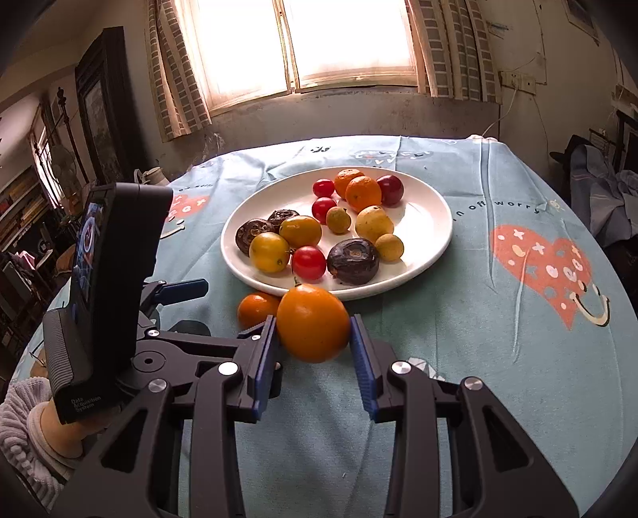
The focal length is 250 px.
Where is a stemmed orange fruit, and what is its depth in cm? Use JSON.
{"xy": [313, 323], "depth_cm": 10.4}
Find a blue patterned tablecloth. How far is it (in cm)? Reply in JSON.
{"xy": [499, 359], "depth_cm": 12.6}
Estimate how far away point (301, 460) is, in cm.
11.2
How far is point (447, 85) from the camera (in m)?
0.575
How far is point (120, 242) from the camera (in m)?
0.072
